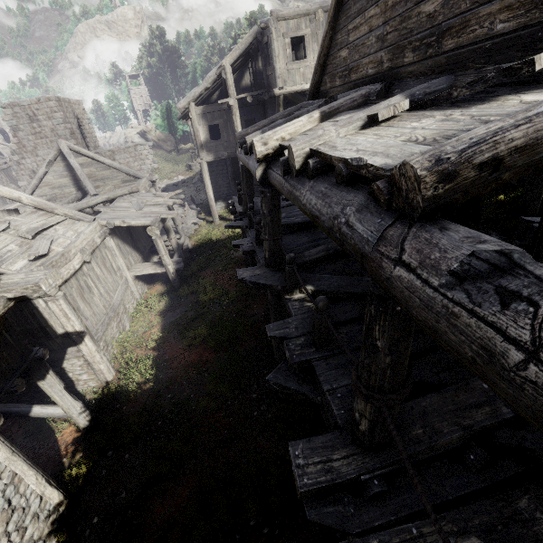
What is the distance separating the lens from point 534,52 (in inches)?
118

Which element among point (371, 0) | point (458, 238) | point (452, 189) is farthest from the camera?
point (371, 0)

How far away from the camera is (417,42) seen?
451 cm

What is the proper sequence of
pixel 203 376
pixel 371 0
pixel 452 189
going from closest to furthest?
1. pixel 452 189
2. pixel 371 0
3. pixel 203 376

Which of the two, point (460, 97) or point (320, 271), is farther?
point (320, 271)

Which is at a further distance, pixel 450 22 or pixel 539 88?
pixel 450 22

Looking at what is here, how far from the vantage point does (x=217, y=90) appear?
2007 centimetres

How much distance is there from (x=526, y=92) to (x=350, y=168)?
174 cm

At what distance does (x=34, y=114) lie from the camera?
2417 cm

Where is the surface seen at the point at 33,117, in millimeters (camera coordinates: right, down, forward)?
(-19860, -12771, 24225)

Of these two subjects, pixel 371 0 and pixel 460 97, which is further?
pixel 371 0

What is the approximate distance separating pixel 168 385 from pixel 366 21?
34.0ft

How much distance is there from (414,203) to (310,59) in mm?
15772

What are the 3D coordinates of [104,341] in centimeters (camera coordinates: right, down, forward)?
(-655, 277, 1119)

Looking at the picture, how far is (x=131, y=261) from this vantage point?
15.2 metres

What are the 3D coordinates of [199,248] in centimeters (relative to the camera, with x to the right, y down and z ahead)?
(-467, -145, 1870)

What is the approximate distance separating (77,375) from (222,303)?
5850 mm

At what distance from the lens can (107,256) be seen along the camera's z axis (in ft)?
42.7

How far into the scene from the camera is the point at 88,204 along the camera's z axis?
605 inches

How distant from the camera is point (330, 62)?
756cm

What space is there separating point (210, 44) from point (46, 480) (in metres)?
93.7

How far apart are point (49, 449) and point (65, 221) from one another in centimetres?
853

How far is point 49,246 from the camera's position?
10263 millimetres
